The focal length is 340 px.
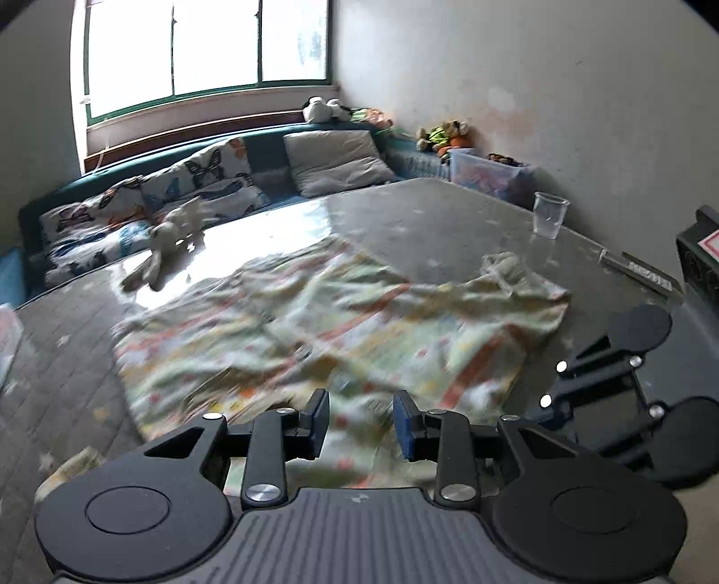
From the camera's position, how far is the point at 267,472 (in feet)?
0.22

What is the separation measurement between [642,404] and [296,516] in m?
0.18

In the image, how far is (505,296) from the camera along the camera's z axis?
367mm

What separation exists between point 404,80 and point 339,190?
1059mm

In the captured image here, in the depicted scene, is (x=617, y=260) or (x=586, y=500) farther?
(x=617, y=260)

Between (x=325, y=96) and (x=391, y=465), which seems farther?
(x=325, y=96)

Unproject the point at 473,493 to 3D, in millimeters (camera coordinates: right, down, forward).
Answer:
(23, 37, 60)

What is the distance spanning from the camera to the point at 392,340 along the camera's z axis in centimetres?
30.7

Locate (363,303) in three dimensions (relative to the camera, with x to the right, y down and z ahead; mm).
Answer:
(1, -13, 351)

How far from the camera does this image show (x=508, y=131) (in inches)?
60.40

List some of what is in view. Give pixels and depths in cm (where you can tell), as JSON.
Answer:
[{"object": "clear plastic cup", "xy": [549, 214]}, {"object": "black box", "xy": [701, 256]}, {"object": "glass-topped table", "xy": [432, 216]}, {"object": "pale green shirt", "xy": [360, 333], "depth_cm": 31.7}]

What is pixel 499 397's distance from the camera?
24.3 cm

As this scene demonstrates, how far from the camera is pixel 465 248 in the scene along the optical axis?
0.48 meters

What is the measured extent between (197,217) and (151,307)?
0.24 meters

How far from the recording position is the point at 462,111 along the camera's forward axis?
1.70 m

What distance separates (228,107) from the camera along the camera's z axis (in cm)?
194.2

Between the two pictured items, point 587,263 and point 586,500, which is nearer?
point 586,500

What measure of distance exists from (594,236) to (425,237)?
4.762ft
